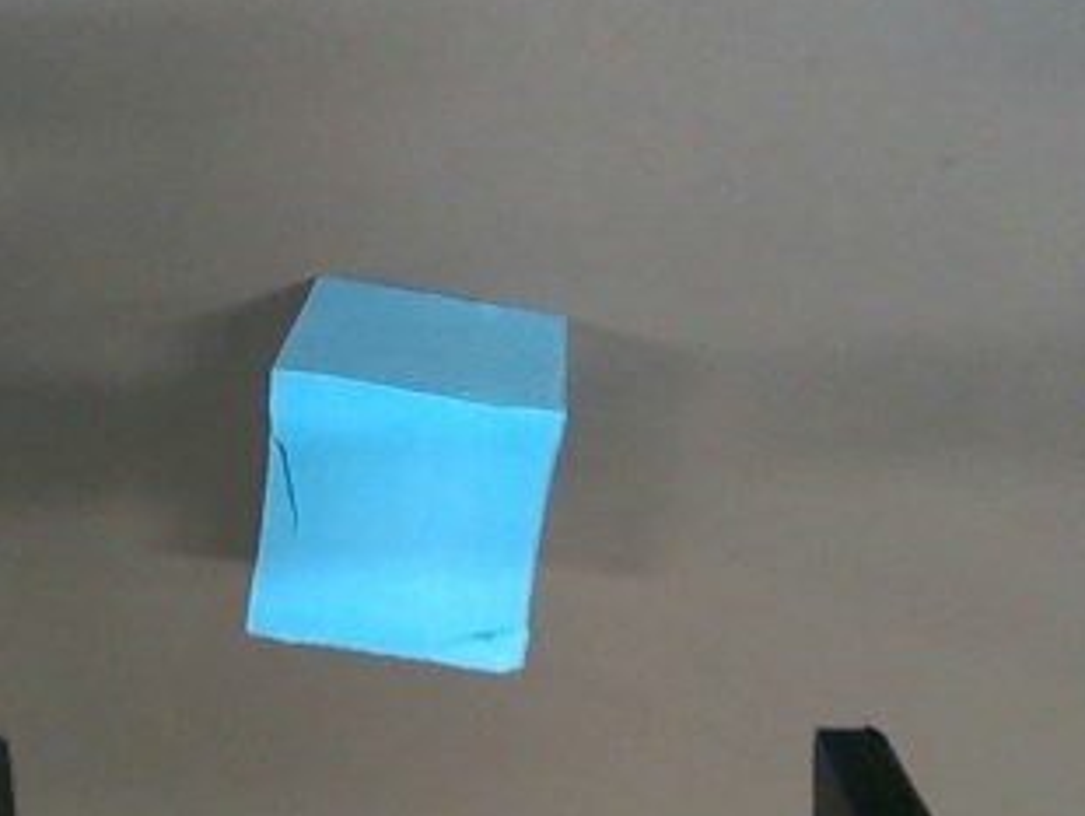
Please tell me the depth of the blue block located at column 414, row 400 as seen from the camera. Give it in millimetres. about 263 mm
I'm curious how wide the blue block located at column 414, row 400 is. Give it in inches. about 2.2 in
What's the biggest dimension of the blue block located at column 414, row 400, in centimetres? about 8.1 cm
